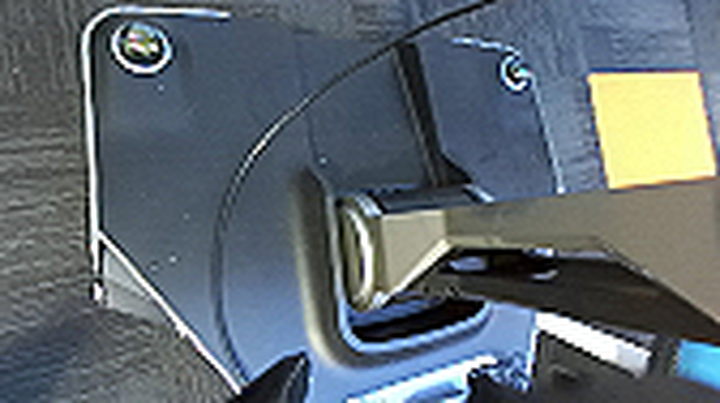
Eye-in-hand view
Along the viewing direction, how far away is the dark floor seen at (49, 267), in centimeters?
~60.0 cm.
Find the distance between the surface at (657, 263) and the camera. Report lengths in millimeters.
~174 mm.
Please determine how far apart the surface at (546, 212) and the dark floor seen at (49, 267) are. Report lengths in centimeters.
~70.7 cm.
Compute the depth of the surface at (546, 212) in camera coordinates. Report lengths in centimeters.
~22.8 cm.
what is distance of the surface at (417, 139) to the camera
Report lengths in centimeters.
~61.9 cm.
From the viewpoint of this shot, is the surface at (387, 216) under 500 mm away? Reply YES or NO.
YES.
